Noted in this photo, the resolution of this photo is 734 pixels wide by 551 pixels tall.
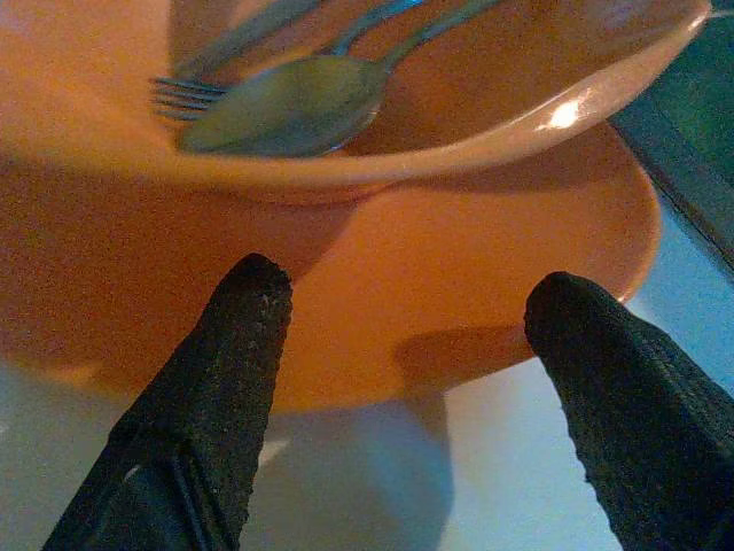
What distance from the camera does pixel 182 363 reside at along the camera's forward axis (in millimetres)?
67

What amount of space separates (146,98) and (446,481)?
0.432 feet

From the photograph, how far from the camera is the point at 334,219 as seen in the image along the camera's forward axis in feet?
0.460

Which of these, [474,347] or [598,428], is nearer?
[598,428]

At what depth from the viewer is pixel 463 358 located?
10.1 cm

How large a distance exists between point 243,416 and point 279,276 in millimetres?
29

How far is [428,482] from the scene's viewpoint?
109mm

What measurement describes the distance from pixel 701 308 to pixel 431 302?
0.112 metres

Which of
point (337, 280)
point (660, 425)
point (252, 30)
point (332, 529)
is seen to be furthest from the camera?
point (252, 30)

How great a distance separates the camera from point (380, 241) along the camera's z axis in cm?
13.7

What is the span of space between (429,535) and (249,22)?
0.525 feet

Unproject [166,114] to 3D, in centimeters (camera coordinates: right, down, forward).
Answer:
(-5.8, -4.9, 13.4)

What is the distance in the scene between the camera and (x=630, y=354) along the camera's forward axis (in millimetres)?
72

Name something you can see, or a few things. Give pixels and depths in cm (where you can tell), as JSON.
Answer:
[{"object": "orange bowl", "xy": [459, 101]}, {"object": "fork", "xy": [185, 93], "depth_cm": 13.9}, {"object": "spoon", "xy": [286, 109], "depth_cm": 12.3}, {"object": "orange plate", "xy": [460, 299], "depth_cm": 11.9}]

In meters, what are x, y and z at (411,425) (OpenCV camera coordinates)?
(0.011, 0.036, 0.116)

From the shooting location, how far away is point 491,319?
4.39 inches

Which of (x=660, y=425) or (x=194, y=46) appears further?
(x=194, y=46)

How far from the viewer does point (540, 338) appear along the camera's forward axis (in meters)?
0.097
